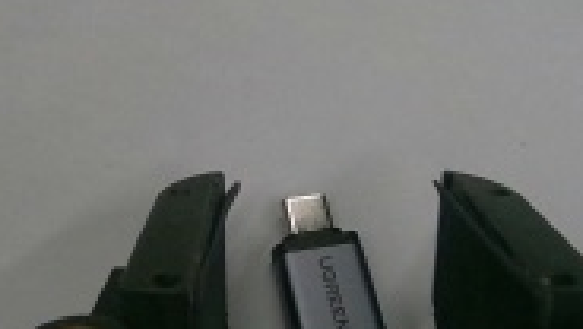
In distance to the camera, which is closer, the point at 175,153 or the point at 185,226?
the point at 185,226

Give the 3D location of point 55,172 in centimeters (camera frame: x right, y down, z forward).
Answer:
(-4.0, 0.1, 11.6)

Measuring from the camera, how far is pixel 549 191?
0.430ft

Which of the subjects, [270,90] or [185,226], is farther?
[270,90]

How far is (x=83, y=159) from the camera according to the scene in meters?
0.118

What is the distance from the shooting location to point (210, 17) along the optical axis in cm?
13.7

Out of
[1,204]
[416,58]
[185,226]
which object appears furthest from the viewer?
[416,58]

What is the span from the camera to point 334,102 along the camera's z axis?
0.132 meters

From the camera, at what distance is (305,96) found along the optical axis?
0.132 m

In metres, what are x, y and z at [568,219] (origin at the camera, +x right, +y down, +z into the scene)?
(0.051, 0.010, 0.129)

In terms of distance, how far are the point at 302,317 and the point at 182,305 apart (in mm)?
41

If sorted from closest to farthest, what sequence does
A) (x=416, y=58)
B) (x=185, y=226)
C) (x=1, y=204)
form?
1. (x=185, y=226)
2. (x=1, y=204)
3. (x=416, y=58)

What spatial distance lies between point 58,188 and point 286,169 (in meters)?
0.040

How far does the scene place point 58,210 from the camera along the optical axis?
0.113 meters

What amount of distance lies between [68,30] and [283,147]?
1.84 inches

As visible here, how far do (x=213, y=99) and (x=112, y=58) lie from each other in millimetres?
21

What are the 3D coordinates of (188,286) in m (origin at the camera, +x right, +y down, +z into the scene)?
(-0.011, 0.013, 0.070)

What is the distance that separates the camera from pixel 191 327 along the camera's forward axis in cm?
6.9

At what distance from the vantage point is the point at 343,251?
0.111 m

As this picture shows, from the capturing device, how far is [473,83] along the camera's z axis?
0.459ft

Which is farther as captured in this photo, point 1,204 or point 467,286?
point 1,204

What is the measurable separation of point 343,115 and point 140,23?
0.141 ft

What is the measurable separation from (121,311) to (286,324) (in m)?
0.046
